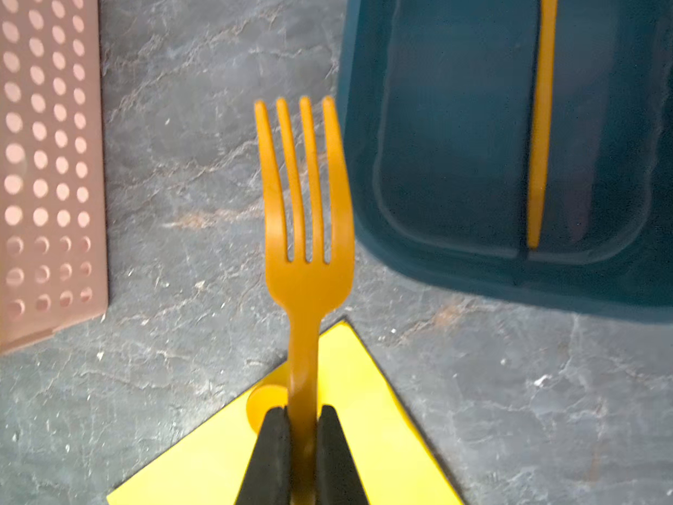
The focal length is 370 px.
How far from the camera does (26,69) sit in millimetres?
173

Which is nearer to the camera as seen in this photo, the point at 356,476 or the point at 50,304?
the point at 356,476

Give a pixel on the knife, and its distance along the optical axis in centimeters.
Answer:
(544, 81), 19.4 centimeters

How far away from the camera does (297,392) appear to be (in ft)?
0.288

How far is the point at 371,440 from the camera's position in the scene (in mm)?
220

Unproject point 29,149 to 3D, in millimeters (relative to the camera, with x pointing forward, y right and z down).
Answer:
(175, -163, -51)

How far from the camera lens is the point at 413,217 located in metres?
0.209

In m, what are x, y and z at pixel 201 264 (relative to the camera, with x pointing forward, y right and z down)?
(0.232, -0.089, 0.007)

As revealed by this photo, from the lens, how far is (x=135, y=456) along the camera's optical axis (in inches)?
9.61

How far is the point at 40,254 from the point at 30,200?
0.027 meters

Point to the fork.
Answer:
(311, 286)

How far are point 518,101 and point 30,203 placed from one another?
0.263m

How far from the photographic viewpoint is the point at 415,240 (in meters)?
0.208

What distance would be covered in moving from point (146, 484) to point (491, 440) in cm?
21.6

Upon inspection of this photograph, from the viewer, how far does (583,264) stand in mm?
195

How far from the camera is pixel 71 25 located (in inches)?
8.12

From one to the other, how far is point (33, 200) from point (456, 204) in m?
0.227

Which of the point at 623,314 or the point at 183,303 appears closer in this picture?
the point at 623,314

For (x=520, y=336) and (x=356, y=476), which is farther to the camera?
(x=520, y=336)
